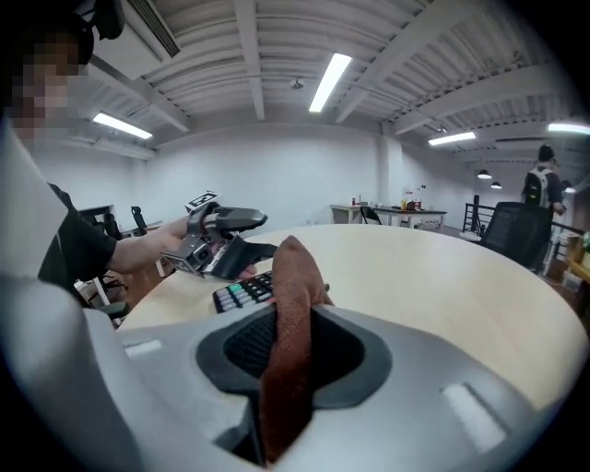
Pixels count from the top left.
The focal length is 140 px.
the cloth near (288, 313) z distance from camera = 9 centimetres
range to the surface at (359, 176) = 322 centimetres
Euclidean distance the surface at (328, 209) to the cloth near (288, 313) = 346 centimetres
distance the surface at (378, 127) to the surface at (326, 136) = 161 centimetres
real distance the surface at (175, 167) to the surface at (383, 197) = 545 centimetres
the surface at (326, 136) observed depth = 290 centimetres
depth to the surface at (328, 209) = 337 centimetres
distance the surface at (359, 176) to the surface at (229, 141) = 331 centimetres
